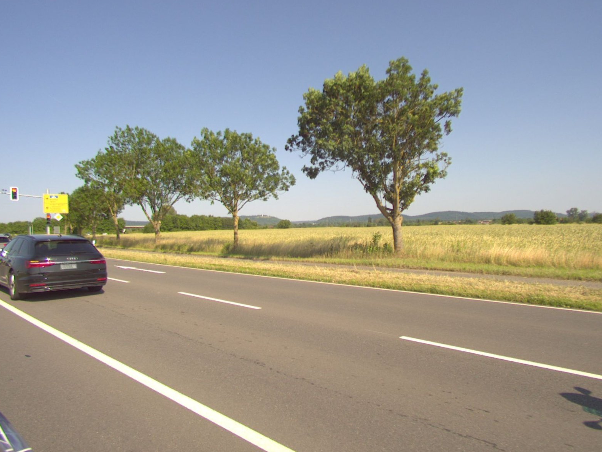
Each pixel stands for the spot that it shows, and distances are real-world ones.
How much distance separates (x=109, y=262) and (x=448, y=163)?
52.1ft

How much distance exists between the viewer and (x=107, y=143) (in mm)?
38346

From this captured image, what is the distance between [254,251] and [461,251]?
45.7ft

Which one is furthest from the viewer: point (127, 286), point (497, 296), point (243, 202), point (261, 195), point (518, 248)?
point (243, 202)

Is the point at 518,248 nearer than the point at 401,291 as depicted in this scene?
No

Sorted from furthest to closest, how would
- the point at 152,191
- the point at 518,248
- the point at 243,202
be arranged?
the point at 152,191 → the point at 243,202 → the point at 518,248

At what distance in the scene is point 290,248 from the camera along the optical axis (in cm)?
2920

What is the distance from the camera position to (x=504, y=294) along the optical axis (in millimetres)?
8664

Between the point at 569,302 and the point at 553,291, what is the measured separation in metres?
1.84

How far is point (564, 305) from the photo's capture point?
7.72 metres

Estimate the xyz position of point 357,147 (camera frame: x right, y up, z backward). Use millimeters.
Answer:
(2681, 3651, -18314)

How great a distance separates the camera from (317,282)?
11.7 meters

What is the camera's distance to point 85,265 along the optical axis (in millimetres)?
8379

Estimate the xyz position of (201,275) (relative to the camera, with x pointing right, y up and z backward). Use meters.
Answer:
(-3.54, -1.72, -13.51)

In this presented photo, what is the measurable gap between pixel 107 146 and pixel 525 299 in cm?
3985

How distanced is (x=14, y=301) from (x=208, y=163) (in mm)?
19620

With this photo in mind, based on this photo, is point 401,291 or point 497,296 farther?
point 401,291

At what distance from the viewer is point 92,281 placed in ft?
27.1

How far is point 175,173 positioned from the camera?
3720 cm

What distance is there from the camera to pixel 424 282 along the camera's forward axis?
11772 millimetres

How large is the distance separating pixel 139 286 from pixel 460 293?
8428 millimetres

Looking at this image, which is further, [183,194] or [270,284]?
[183,194]

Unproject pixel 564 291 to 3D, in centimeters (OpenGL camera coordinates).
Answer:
(640, -153, -936)
